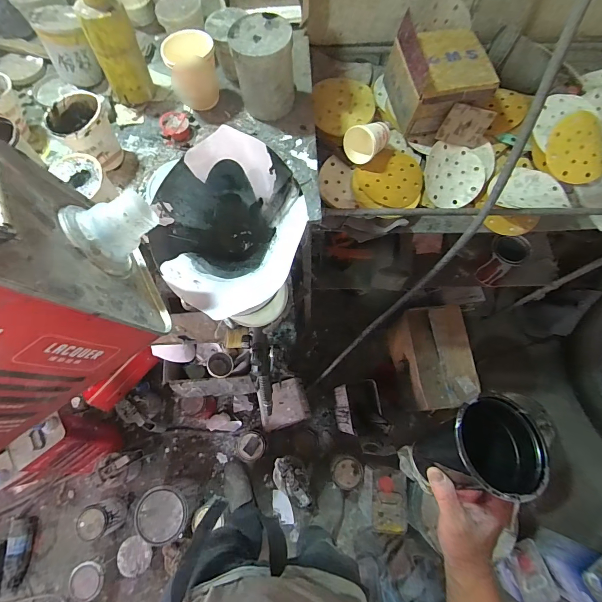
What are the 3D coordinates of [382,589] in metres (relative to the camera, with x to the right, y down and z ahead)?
(0.272, 0.964, 1.145)

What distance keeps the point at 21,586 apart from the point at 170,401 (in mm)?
712

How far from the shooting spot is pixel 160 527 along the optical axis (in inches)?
41.16

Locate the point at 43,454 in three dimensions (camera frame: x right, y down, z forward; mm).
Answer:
(-758, 453, 1009)

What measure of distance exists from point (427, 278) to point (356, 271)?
9.10 inches

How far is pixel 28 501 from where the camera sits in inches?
47.77

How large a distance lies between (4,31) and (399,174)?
0.757 metres

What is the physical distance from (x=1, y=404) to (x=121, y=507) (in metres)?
1.316

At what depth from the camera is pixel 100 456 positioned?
1.181m

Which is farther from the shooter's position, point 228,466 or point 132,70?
point 228,466

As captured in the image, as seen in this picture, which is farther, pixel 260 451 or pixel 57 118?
pixel 260 451

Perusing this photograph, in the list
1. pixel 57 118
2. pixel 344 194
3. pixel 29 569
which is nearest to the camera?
pixel 57 118

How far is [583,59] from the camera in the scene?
2.658ft

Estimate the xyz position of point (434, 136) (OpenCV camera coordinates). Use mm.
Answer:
(284, -350, 729)

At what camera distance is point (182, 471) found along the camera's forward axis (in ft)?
4.111

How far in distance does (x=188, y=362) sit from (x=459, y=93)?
3.006ft

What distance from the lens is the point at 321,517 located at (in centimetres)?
117.7

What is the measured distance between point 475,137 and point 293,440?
3.641ft

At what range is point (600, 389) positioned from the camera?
1.304 meters

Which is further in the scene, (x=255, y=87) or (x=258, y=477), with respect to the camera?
(x=258, y=477)

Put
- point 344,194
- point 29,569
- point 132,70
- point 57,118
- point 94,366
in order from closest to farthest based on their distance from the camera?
point 94,366
point 57,118
point 132,70
point 344,194
point 29,569

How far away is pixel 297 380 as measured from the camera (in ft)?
4.105

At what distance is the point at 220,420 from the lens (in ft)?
4.233
